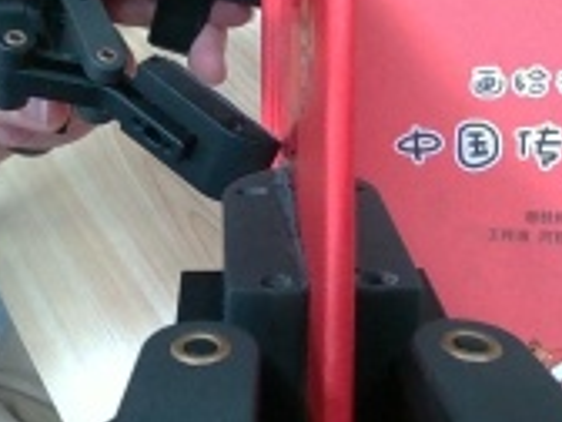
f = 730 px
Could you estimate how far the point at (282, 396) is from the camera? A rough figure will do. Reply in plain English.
I'd estimate 8 centimetres.
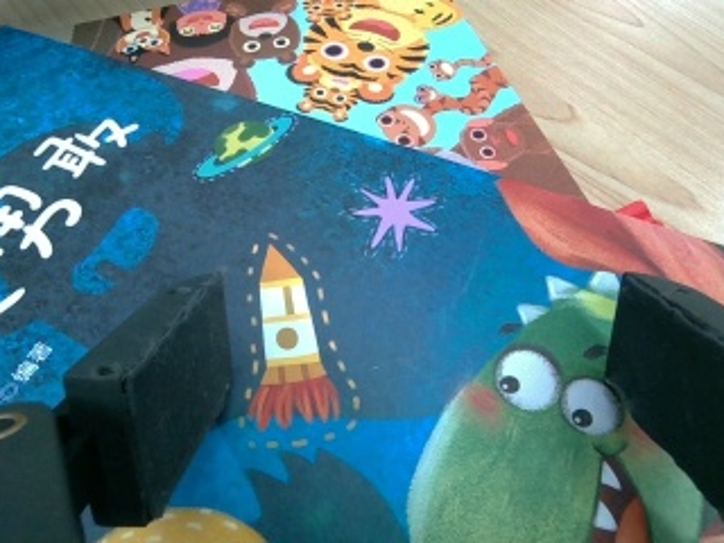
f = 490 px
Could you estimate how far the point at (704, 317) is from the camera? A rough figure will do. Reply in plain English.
I'd estimate 7 centimetres.
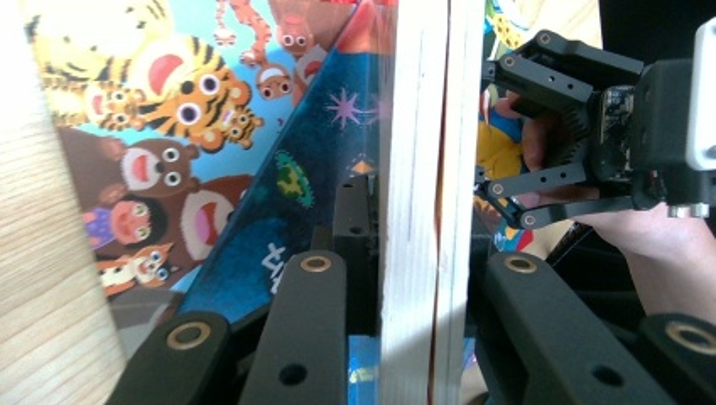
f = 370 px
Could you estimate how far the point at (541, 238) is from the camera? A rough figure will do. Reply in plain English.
I'd estimate 38 centimetres.
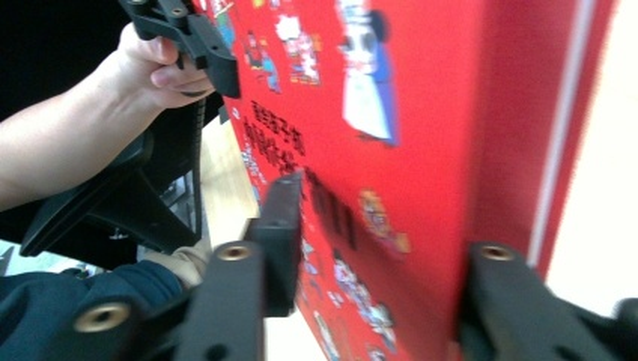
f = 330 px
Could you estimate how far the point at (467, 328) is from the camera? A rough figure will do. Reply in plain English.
I'd estimate 7 centimetres.
